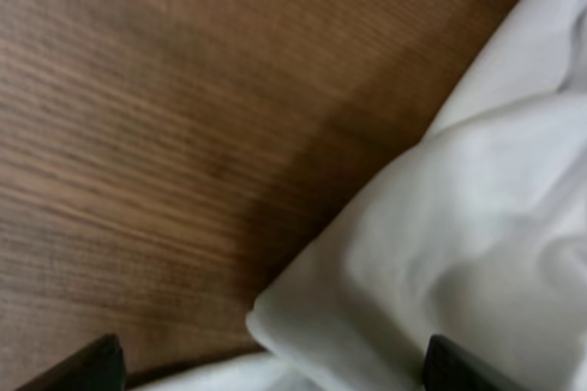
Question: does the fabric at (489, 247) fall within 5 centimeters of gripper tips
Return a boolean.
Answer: false

